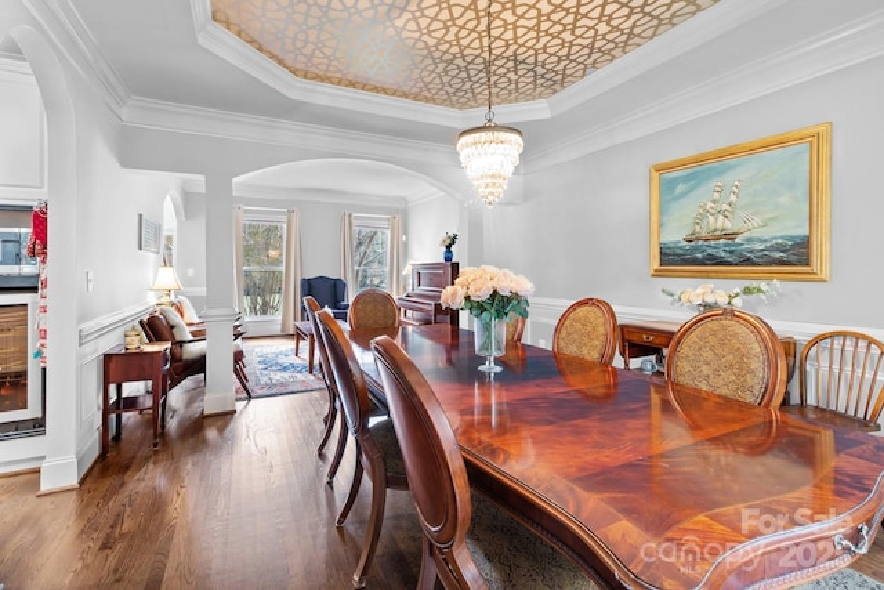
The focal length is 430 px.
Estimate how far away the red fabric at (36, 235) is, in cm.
246.7
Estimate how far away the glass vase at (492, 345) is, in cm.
196.6
